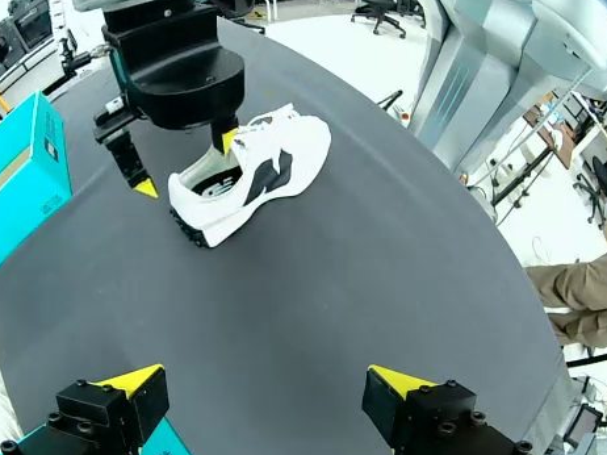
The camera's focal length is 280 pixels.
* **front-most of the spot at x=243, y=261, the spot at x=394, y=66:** the spot at x=243, y=261
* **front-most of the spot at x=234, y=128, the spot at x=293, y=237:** the spot at x=234, y=128
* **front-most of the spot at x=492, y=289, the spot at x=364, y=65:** the spot at x=492, y=289
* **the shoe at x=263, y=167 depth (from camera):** 36.3 centimetres
